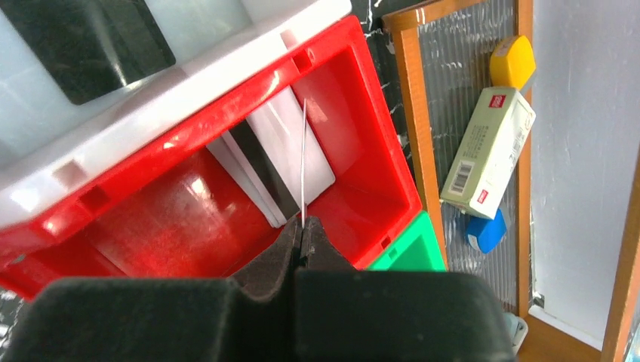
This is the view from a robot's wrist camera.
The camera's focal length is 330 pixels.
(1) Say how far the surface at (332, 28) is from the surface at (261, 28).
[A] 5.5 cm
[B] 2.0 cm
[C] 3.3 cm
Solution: C
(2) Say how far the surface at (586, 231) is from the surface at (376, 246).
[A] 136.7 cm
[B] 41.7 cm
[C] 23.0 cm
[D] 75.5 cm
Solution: B
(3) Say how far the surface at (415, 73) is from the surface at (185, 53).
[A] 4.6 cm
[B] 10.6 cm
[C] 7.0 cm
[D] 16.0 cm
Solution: D
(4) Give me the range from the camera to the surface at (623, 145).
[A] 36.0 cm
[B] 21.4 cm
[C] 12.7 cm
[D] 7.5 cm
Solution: A
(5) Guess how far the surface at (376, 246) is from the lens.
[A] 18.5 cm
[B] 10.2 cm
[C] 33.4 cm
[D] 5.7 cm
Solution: A
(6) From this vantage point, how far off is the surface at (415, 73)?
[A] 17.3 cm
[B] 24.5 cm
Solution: B
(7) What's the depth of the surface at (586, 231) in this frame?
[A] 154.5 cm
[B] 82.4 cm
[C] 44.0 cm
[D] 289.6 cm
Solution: C
